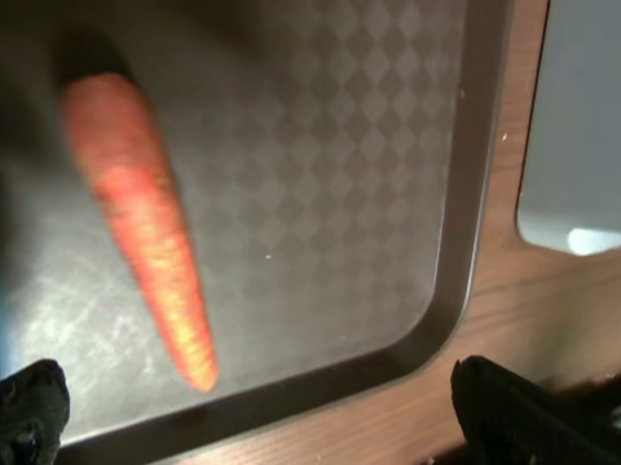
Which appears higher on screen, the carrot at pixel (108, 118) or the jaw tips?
the carrot at pixel (108, 118)
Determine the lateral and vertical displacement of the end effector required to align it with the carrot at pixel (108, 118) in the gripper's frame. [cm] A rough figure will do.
4 left / 5 up
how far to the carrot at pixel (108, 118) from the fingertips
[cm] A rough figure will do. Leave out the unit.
9
